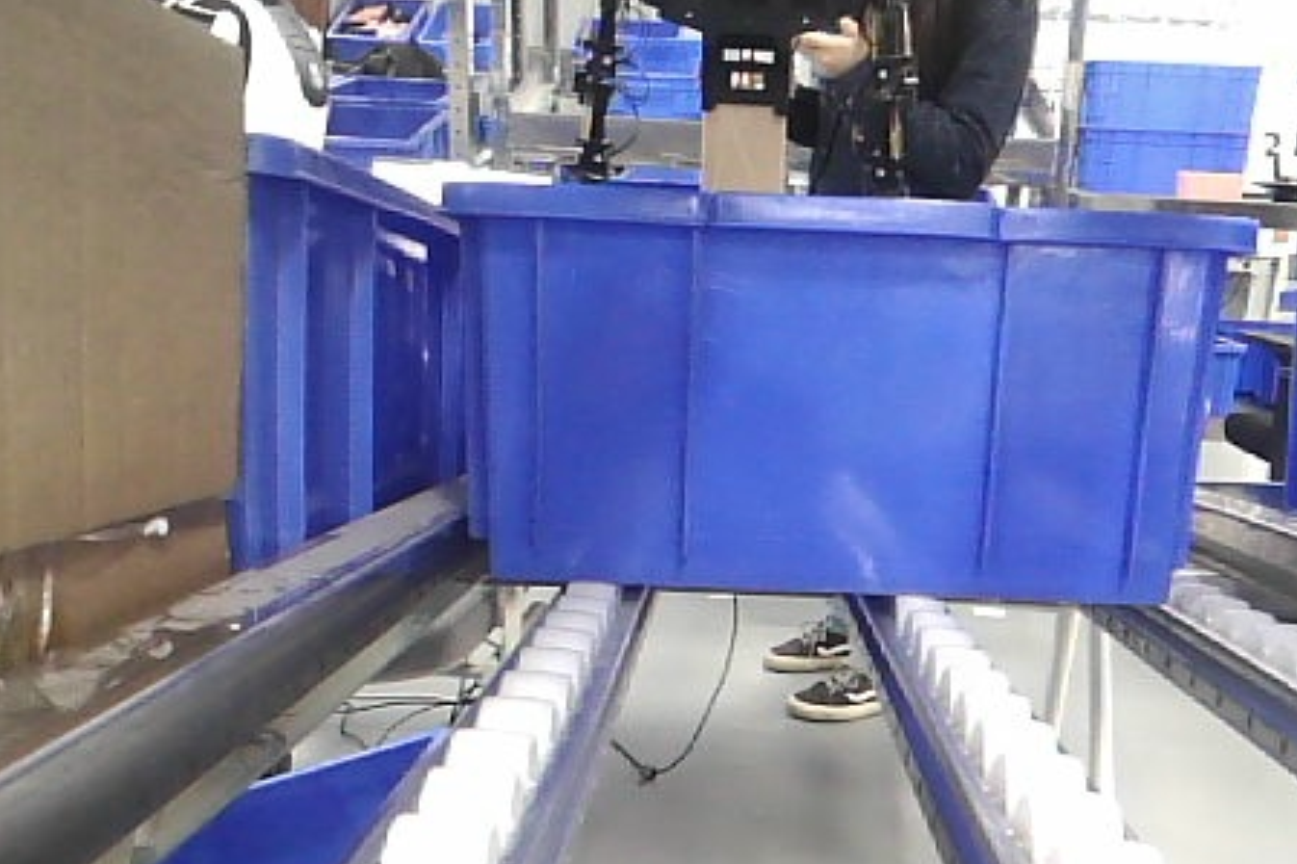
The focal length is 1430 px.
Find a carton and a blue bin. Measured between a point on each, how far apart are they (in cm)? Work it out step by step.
Carton: at (7, 287), depth ≈ 34.1 cm
Blue bin: at (844, 391), depth ≈ 62.8 cm
Difference in the image plane ≈ 21.8 cm
Depth difference = 62.8 - 34.1 = 28.7 cm
Straight-line distance = √(difference in the image plane² + depth difference²) = √(21.8² + 28.7²) = 36.0 cm
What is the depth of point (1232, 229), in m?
0.62
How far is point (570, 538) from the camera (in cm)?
65.0
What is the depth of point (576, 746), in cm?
48.8
